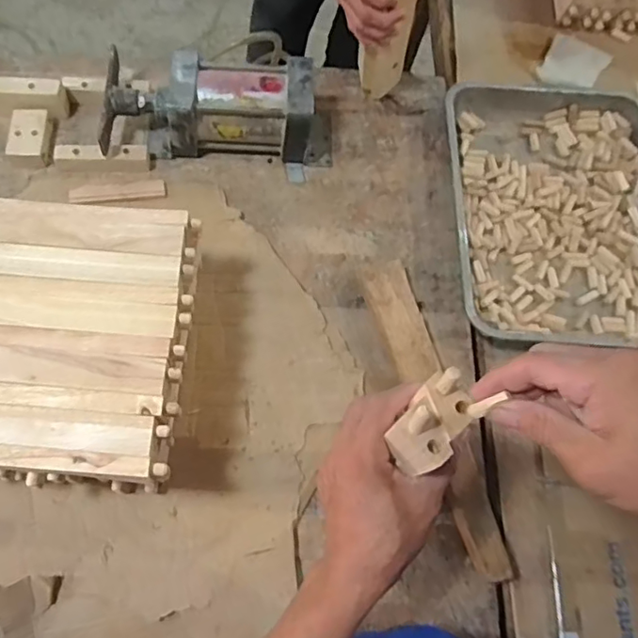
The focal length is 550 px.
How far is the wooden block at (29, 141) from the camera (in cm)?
76.4
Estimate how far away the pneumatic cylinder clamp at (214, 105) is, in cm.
74.3
